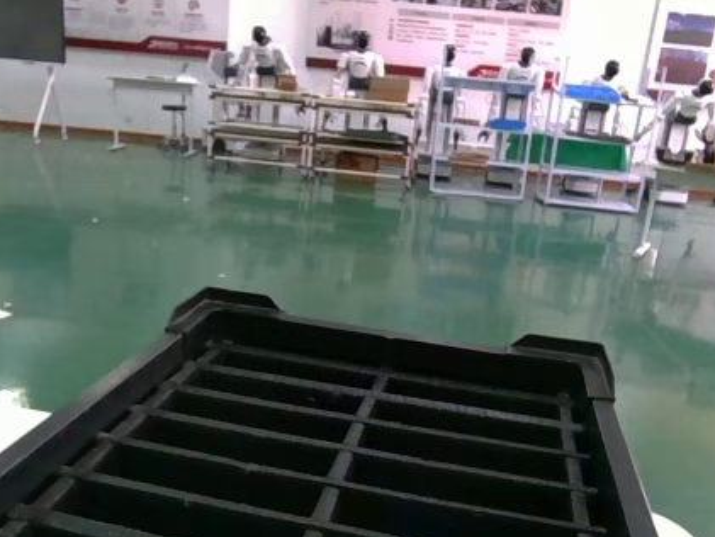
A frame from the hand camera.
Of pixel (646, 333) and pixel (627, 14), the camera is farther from pixel (627, 14).
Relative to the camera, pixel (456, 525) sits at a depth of 0.36m.
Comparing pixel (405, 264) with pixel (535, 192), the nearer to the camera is pixel (405, 264).
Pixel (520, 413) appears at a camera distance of 0.50m.
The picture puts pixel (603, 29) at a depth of 6.01m.
